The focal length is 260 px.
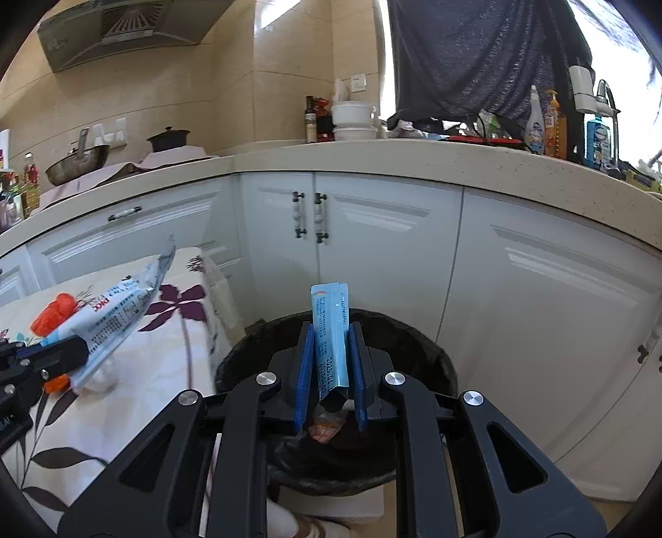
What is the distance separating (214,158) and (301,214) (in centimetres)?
39.6

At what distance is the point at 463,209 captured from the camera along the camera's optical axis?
1.157ft

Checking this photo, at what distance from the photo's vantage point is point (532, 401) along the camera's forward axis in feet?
1.05

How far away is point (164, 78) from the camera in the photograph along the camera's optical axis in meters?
0.82

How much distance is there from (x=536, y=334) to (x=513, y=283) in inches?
3.96

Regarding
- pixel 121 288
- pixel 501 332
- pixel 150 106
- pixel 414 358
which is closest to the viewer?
pixel 121 288

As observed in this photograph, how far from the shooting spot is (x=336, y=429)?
0.32 metres

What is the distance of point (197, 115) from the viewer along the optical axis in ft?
3.40

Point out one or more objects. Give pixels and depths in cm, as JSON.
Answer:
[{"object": "light blue sachet", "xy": [332, 331], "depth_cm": 11.5}]

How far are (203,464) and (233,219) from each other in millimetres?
895

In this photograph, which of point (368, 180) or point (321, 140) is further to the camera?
point (321, 140)

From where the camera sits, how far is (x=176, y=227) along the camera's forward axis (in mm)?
711

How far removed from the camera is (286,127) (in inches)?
37.11

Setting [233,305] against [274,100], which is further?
[274,100]

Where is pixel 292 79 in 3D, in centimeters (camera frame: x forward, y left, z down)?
(87.4, 17.3, -80.9)

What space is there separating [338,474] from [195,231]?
0.80 meters

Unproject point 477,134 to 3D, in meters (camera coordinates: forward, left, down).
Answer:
(0.683, -0.495, -0.453)

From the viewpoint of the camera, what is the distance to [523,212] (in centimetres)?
27.8
